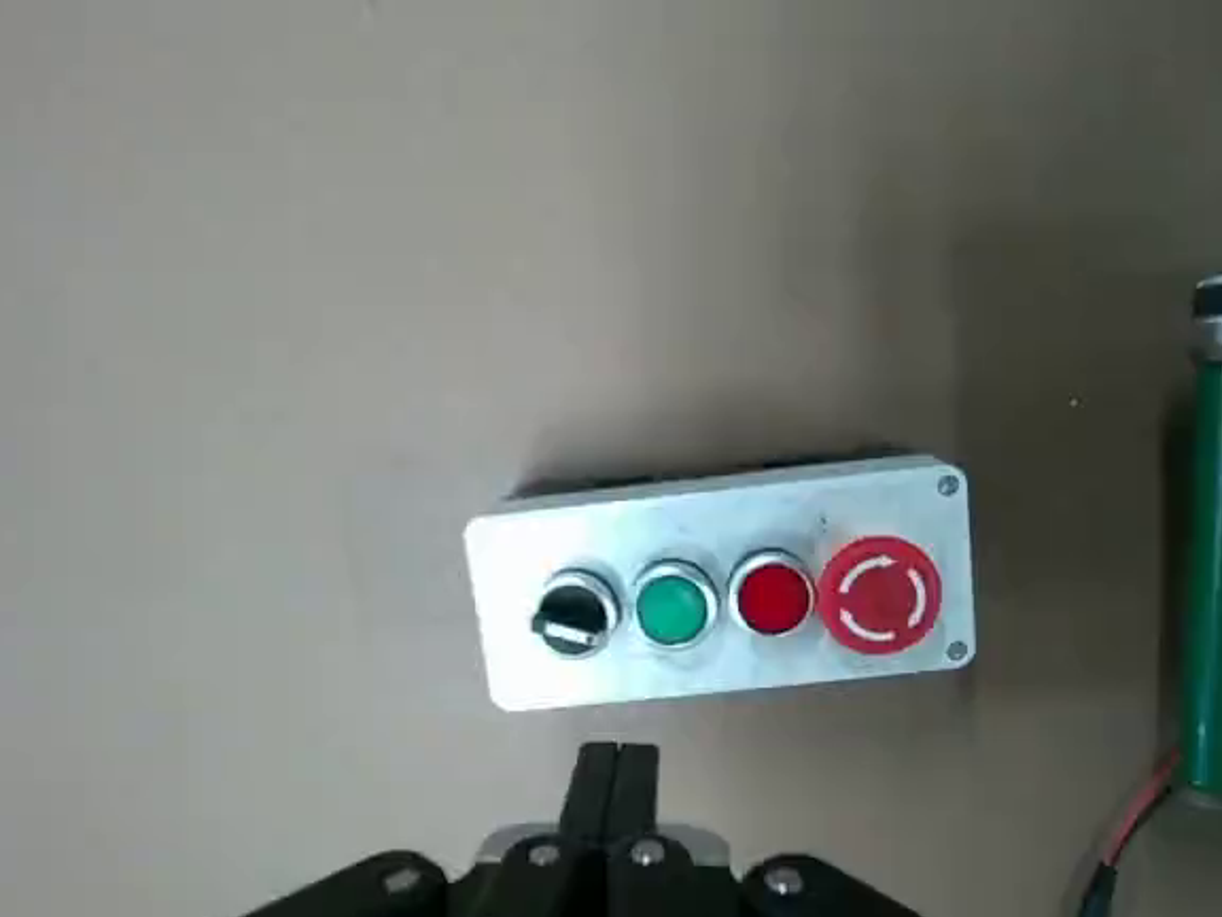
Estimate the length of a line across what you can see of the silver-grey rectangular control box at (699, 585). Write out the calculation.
Physical size ≈ 16.9 cm
Edges: (475, 611), (970, 555)
Size in pixels = √((970 − 475)² + (611 − 555)²) = 498 px
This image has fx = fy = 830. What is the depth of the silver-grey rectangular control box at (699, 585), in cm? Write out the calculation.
Depth = focal length × physical size ÷ size in pixels = 830 × 16.9 ÷ 498 = 28.2 cm
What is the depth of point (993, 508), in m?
0.336
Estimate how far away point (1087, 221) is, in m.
0.315
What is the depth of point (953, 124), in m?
0.312
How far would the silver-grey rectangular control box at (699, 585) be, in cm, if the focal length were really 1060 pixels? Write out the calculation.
Depth = focal length × physical size ÷ size in pixels = 1060 × 16.9 ÷ 498 = 36.0 cm
